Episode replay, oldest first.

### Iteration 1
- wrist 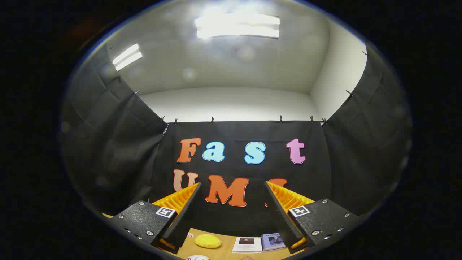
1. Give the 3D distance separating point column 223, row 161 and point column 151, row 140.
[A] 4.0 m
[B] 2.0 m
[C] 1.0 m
C
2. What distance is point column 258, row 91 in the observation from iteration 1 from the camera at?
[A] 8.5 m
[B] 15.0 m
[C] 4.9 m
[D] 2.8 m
D
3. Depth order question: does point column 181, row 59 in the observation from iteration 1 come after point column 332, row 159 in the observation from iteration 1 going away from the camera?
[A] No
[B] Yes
B

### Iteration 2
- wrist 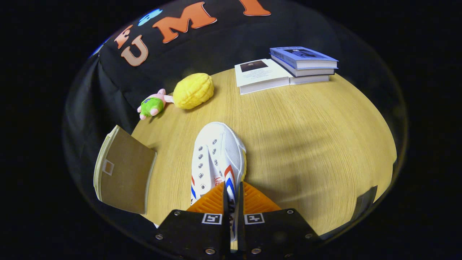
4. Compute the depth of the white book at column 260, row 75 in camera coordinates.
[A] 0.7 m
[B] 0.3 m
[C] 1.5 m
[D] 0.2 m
B
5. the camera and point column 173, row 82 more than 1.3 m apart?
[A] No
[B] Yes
A
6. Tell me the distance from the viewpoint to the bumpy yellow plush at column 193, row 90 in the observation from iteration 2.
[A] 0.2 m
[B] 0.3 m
B
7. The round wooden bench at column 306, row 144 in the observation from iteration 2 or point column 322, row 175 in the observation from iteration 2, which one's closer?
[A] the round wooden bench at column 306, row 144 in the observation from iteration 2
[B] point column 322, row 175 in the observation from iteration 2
B
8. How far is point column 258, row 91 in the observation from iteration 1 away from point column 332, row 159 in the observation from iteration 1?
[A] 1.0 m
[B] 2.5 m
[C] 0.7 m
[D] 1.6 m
B
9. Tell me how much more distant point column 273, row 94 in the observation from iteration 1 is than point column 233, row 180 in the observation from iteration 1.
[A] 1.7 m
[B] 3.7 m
A
